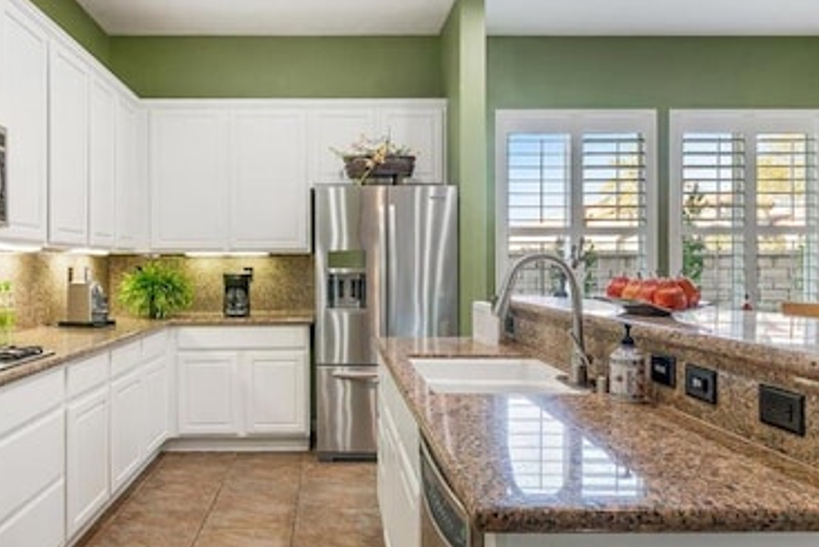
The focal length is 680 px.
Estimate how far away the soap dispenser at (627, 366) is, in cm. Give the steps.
Edges: (626, 323), (626, 400)
True size ~ 20.0 cm
Size in the image = 400 - 323 = 77 px
Distance = focal length * true size / size in the image = 680 * 20.0 / 77 = 176.6 cm
